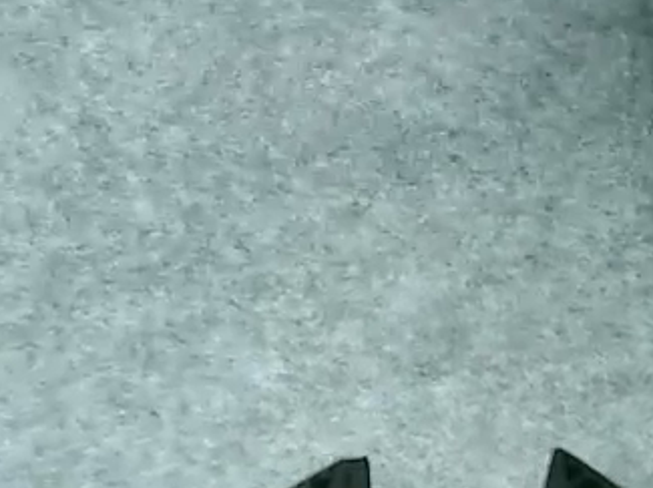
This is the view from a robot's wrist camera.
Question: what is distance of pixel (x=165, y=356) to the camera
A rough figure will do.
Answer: 27 centimeters

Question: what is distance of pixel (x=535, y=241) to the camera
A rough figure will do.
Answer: 23 centimeters

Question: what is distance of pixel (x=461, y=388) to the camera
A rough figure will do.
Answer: 24 centimeters

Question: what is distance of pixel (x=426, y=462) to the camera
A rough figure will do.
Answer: 25 centimeters

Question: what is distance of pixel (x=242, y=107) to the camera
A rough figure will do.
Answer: 25 centimeters

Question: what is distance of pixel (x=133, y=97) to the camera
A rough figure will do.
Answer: 26 centimeters

